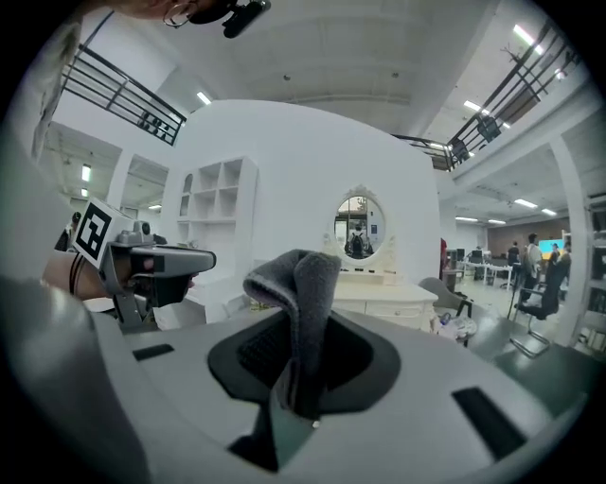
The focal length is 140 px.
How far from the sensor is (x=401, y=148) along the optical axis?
44.77 inches

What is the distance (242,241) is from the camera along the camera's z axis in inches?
50.00

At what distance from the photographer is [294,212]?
4.322 ft

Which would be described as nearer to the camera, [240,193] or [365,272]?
[365,272]

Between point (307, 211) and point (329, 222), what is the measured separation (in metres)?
0.229

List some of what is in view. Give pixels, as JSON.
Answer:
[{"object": "oval mirror", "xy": [359, 225]}]

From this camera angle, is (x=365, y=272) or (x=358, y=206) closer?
(x=365, y=272)

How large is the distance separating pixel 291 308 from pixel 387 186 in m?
1.390

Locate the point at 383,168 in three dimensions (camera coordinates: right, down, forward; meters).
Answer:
(0.719, -0.647, 1.160)

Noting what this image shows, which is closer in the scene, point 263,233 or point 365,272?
point 365,272

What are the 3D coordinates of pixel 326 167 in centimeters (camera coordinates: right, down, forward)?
(19.1, -67.0, 127.2)

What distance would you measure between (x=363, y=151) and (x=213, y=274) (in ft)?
5.881

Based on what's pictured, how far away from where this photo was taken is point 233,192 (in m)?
1.263

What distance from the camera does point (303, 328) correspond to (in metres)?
0.086

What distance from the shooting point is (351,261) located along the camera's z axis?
1168mm

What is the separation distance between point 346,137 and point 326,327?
5.398ft

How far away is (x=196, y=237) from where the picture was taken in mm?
1397

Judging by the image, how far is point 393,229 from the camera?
1.112 metres
